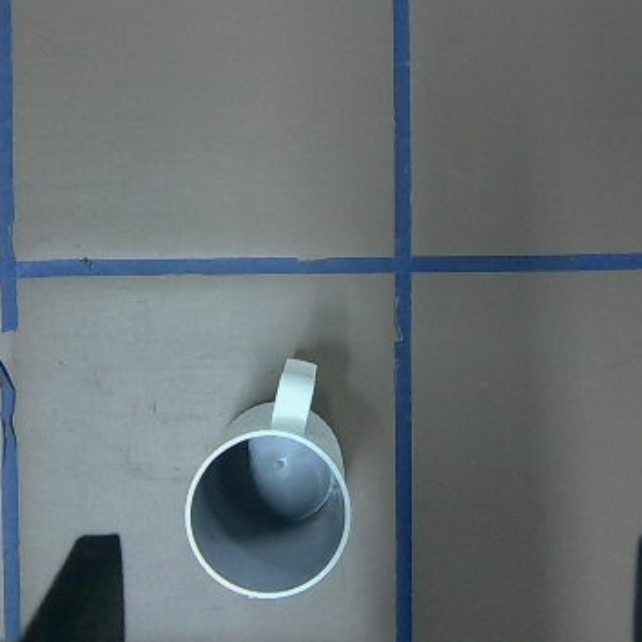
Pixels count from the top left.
Query: How long is a straight line from the fingertips to the cup seen at (269, 503)?
Result: 37.0 cm.
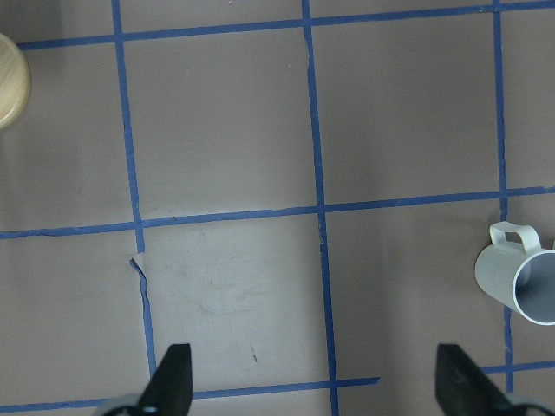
Query: How long is a straight line from the fingertips to the cup seen at (515, 272)?
Result: 38.0 cm.
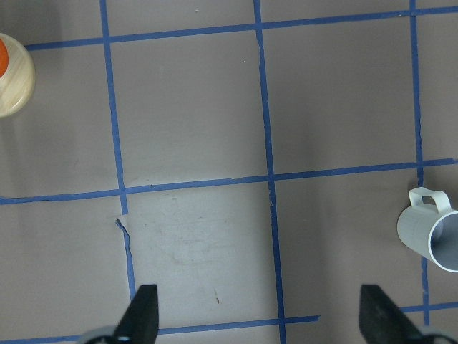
Query: How long is a straight line from the fingertips to the cup seen at (426, 226)?
Result: 39.8 cm.
